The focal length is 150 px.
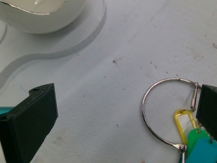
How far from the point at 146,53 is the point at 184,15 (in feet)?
0.304

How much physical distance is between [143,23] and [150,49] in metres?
0.050

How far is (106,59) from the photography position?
0.714ft

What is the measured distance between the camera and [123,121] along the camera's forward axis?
0.606 ft

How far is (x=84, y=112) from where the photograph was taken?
0.194 m

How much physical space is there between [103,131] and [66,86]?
0.081m

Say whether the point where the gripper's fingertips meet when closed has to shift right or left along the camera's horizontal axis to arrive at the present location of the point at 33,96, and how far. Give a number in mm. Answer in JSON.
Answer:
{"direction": "left", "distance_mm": 50}

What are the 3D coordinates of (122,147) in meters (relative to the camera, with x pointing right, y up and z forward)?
(0.017, -0.078, 0.174)

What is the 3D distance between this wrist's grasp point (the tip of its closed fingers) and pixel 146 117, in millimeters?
87

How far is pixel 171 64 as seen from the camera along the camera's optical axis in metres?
0.205

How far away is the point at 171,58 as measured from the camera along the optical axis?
20.8cm

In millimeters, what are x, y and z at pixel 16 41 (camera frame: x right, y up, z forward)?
(-143, 63, 231)

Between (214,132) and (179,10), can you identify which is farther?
(179,10)

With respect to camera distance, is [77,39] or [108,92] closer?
[108,92]

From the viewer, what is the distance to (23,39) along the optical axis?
0.757 feet

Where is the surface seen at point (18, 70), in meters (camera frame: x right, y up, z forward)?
(-0.137, 0.016, 0.227)

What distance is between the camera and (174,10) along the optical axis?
0.778 feet

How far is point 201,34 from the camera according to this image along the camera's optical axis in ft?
0.708

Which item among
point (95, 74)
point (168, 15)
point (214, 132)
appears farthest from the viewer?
point (168, 15)

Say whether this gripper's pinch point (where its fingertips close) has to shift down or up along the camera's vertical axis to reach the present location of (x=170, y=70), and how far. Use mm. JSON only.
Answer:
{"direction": "up", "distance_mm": 23}

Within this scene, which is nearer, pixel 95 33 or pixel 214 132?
pixel 214 132

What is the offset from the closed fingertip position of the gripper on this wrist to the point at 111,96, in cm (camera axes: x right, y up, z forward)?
(-0.8, -1.3, 8.4)

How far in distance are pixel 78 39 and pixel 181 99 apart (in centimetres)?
16.6

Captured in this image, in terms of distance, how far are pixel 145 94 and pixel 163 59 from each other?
60 millimetres

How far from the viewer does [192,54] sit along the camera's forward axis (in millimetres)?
206

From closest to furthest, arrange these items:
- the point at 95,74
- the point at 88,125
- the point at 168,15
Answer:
1. the point at 88,125
2. the point at 95,74
3. the point at 168,15

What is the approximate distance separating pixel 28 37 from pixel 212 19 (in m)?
0.288
